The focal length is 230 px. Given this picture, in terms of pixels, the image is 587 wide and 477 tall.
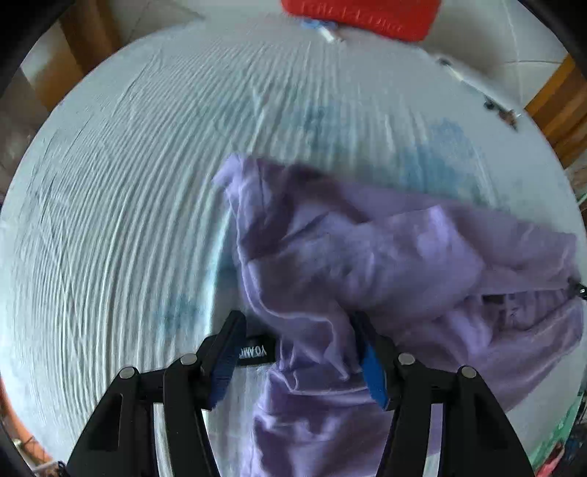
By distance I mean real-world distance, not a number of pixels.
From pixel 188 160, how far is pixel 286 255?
0.430 ft

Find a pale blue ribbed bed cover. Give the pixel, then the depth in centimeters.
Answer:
[128,183], 16.1 centimeters

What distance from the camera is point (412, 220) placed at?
0.439ft

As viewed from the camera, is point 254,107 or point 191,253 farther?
point 254,107

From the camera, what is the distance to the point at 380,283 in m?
0.121

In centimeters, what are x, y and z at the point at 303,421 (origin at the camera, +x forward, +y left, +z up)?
(10.5, -0.4, -9.6)

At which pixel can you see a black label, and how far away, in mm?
(256, 352), 114 mm

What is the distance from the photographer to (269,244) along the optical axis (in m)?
0.130

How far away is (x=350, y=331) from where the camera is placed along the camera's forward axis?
106mm

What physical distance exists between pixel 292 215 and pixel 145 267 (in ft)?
0.379

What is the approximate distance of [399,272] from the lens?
4.75 inches

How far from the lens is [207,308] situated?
0.454 feet

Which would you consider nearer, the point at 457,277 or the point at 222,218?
the point at 457,277

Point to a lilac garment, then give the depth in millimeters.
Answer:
[385, 257], 122 millimeters

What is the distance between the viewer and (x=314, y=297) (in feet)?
0.378

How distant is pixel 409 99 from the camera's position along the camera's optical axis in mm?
223

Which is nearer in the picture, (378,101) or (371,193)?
(371,193)

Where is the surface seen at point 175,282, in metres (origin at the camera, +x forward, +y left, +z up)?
(0.141, 0.085, -0.019)

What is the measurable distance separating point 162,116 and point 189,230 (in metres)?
0.162

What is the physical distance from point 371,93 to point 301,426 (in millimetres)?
333
